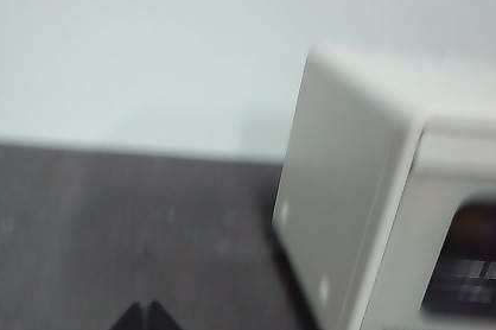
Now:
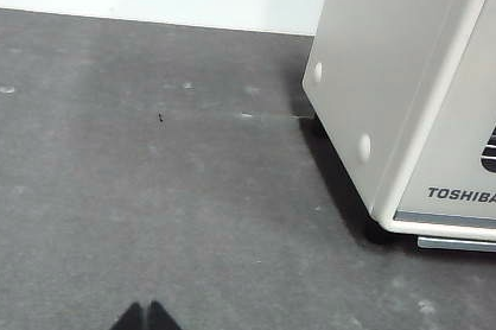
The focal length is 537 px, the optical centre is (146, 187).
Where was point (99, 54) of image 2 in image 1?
[90, 184]
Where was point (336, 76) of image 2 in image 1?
[298, 219]
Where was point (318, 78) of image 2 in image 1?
[285, 220]
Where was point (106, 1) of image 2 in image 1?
[96, 133]
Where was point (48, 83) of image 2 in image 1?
[44, 218]
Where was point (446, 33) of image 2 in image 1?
[376, 210]
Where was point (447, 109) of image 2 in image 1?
[385, 269]
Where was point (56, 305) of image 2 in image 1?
out of view
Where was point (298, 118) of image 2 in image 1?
[271, 245]
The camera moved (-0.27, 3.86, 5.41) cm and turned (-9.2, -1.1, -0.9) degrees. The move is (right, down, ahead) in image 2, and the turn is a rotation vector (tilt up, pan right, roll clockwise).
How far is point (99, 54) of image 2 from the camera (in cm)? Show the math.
In image 1: (90, 184)
Lens distortion: small
Without the rotation = (90, 184) rotated by (9.2, 1.1, 0.9) degrees = (100, 96)
Shift in y = 96 - 54 = 42 px
Pixels from centre = 96 - 187 = -91 px
Depth = (focal length × move down - pixels from centre × move ahead) / shift = (537 × 3.86 - (-91) × 5.41) / 42 = (2072.82 - (-492.31)) / 42 = 2565.13 / 42 = 61.1 cm
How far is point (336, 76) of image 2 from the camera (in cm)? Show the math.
In image 1: (298, 219)
Lens distortion: small
Without the rotation = (298, 219) rotated by (9.2, 1.1, 0.9) degrees = (310, 135)
Shift in y = 135 - 76 = 59 px
Pixels from centre = 135 - 187 = -52 px
Depth = (focal length × move down - pixels from centre × move ahead) / shift = (537 × 3.86 - (-52) × 5.41) / 59 = (2072.82 - (-281.32)) / 59 = 2354.14 / 59 = 39.9 cm
